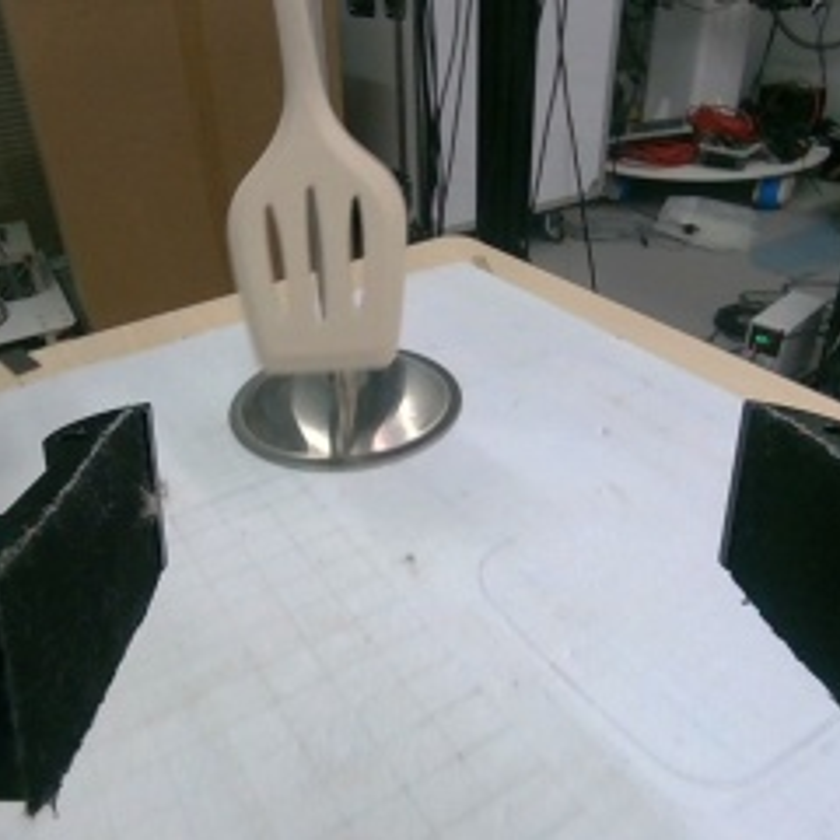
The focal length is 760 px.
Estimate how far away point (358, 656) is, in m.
0.32
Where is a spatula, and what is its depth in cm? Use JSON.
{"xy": [316, 204], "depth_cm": 33.9}
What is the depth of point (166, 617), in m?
0.35
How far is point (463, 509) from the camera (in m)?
0.40
